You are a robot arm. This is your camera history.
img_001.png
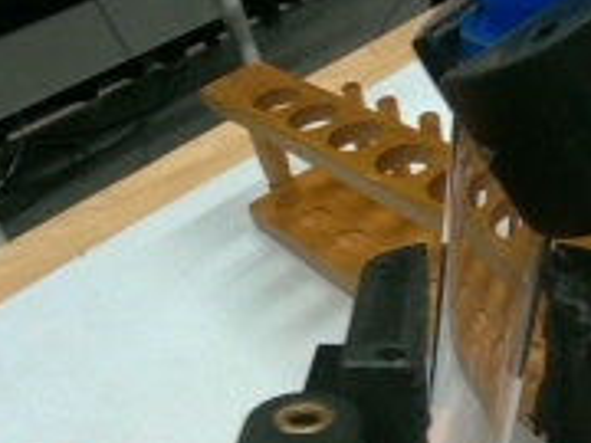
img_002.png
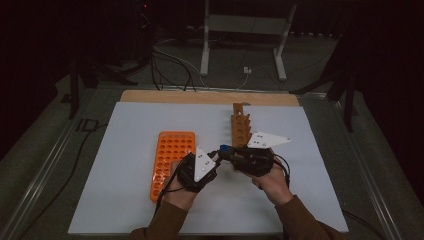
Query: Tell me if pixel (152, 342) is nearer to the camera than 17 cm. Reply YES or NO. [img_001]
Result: NO
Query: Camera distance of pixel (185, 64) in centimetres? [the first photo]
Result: 234.8 cm
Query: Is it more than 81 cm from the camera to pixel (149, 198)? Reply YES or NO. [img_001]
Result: NO
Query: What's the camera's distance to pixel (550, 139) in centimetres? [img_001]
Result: 6.9 cm
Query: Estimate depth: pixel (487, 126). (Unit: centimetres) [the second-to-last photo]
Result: 7.4 cm
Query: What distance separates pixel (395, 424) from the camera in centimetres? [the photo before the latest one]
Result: 7.5 cm
